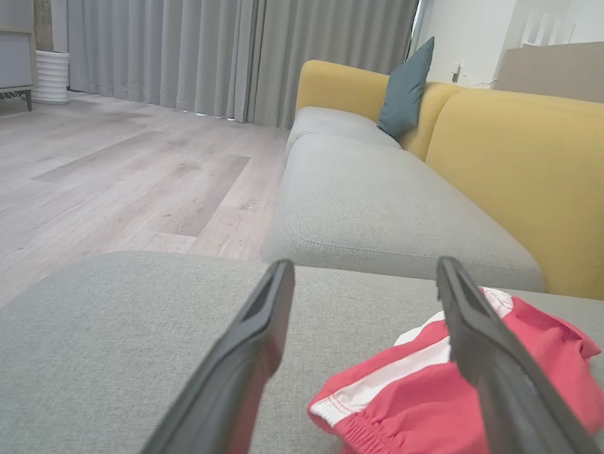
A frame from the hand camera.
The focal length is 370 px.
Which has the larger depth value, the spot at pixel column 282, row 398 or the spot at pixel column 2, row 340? the spot at pixel column 2, row 340
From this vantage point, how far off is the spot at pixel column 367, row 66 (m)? 3.55 m
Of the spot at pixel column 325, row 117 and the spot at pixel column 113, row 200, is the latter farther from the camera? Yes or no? no
